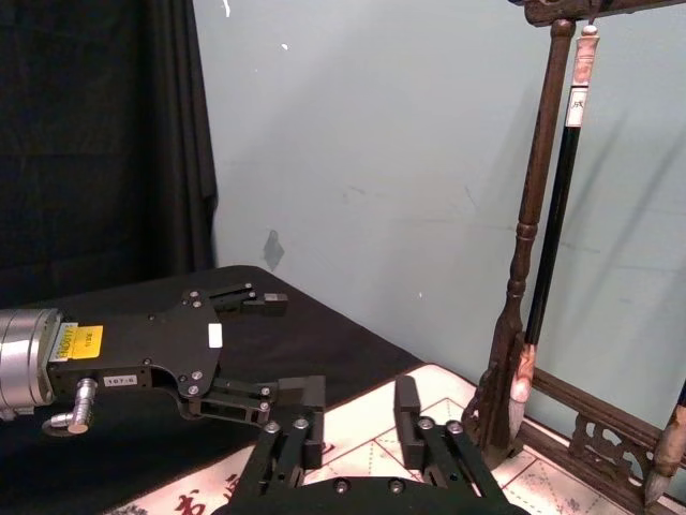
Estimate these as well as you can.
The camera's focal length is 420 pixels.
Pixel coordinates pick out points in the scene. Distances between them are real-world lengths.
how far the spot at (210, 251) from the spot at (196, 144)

225 millimetres

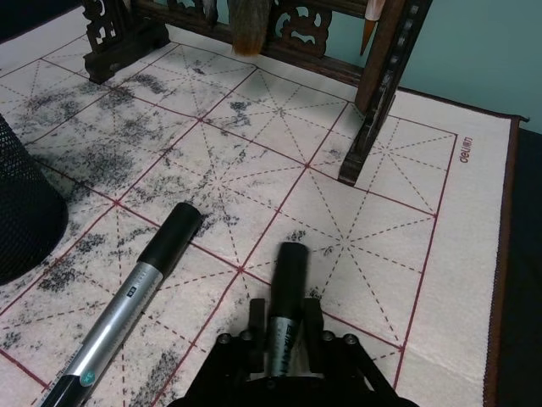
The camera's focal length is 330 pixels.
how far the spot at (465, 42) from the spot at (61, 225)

349 millimetres

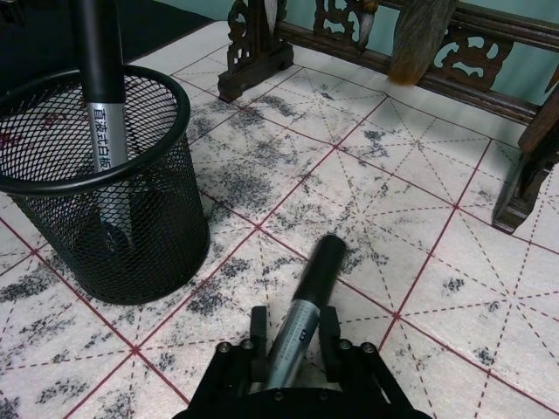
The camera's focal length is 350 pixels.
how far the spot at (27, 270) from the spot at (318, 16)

271 millimetres

